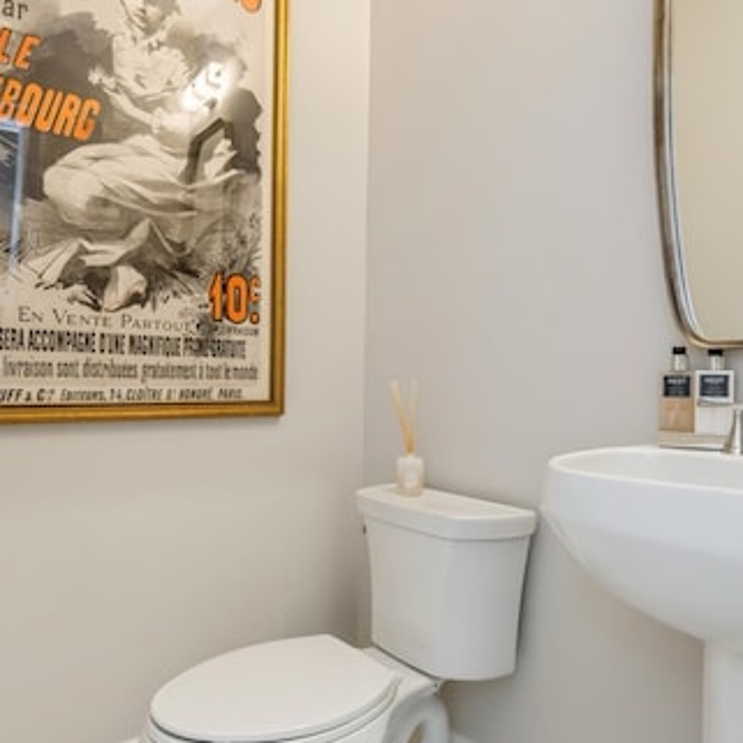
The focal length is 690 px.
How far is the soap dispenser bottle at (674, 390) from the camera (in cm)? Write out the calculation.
Opposite edges: (676, 345), (676, 435)
True span ≈ 15.1 cm
Apparent span = 435 − 345 = 90 px
Distance = focal length × true span / apparent span = 690 × 15.1 / 90 = 115.8 cm
